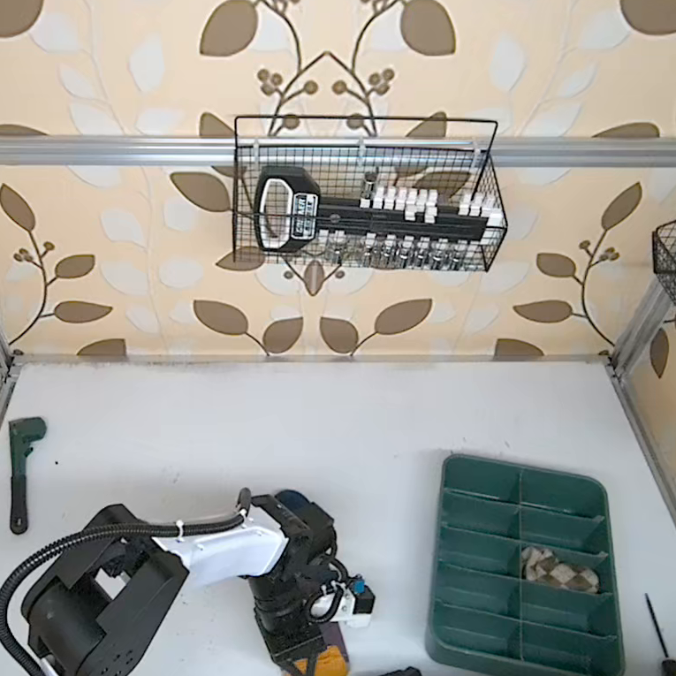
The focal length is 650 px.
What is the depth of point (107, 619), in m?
0.501
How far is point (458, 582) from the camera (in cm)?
88.8
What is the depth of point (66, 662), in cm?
50.0
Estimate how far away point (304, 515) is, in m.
0.790
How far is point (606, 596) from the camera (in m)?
0.856
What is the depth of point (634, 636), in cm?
88.8
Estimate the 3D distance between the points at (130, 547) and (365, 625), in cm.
39.1
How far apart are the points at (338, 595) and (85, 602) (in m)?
0.362
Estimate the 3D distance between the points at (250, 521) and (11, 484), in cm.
55.4
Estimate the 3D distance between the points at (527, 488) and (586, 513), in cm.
8.9
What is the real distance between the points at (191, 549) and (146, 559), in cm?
3.9
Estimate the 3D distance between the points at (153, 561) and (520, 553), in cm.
59.8
